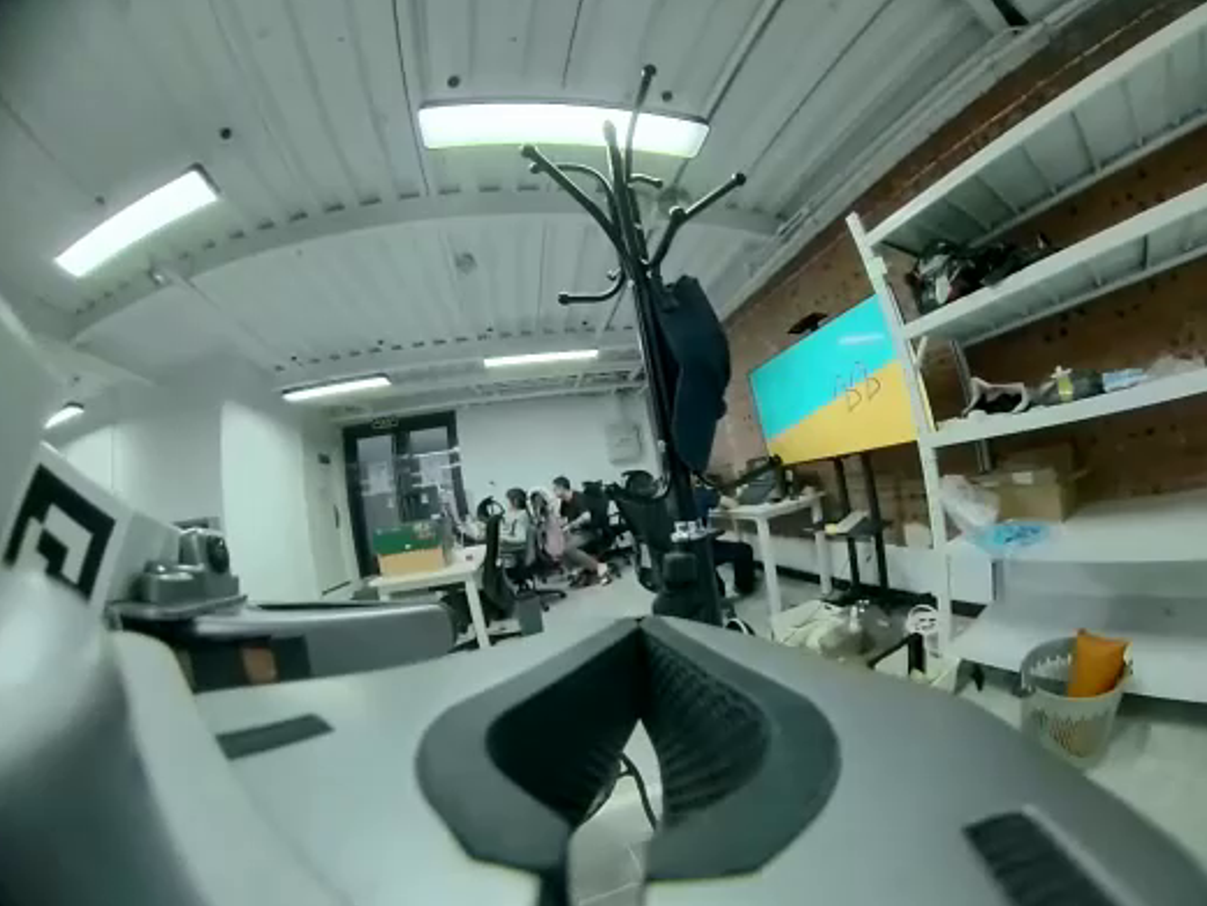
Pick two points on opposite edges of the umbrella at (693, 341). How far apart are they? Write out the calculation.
Real size ~ 25.9 cm
Opposite edges: (685, 276), (709, 457)
Size in pixels = sqrt((709 - 685)**2 + (457 - 276)**2) = 183 px
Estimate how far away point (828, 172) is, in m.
1.821
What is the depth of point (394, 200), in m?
1.456
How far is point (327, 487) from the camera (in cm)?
365.7
